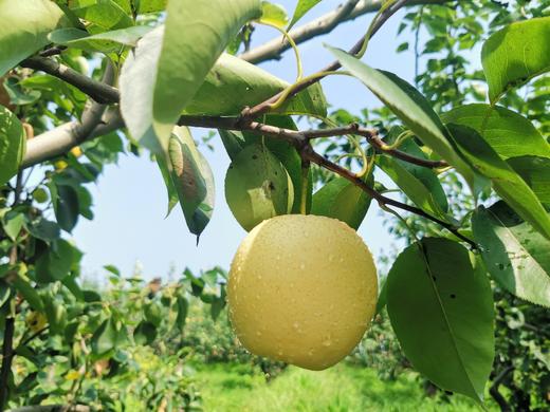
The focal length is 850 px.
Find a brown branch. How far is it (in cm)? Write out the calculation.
Location: (374, 194)
Edge pixels: (300, 152), (476, 245)
Size in pixels = sqrt((476 - 300)^2 + (245 - 152)^2) = 199 px
True size ≈ 11.0 cm
Distance from the camera = focal length * true size / size in pixels = 850 * 11.0 / 199 = 47.0 cm
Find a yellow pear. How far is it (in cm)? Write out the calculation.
Location: (301, 291)
Edge pixels: (292, 363), (312, 216)
Size in pixels = sqrt((312 - 292)^2 + (363 - 216)^2) = 148 px
True size ≈ 8.3 cm
Distance from the camera = focal length * true size / size in pixels = 850 * 8.3 / 148 = 47.7 cm
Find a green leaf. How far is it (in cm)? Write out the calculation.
Location: (442, 315)
Edge pixels: (421, 241), (472, 397)
Size in pixels = sqrt((472 - 421)^2 + (397 - 241)^2) = 164 px
True size ≈ 9.4 cm
Distance from the camera = focal length * true size / size in pixels = 850 * 9.4 / 164 = 48.7 cm
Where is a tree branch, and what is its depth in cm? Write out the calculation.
Location: (74, 79)
Edge pixels: (28, 58), (118, 99)
Size in pixels = sqrt((118 - 28)^2 + (99 - 58)^2) = 99 px
True size ≈ 5.4 cm
Distance from the camera = focal length * true size / size in pixels = 850 * 5.4 / 99 = 46.4 cm
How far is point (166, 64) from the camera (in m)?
0.31
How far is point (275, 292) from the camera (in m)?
0.47
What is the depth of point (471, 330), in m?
0.48
